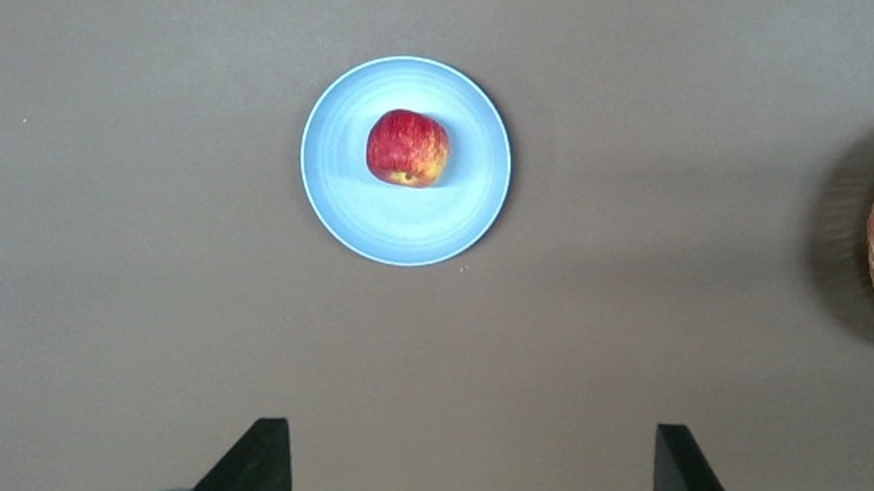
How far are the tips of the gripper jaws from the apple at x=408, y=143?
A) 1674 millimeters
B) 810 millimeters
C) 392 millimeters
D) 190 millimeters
C)

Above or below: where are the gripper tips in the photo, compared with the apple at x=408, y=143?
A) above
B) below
B)

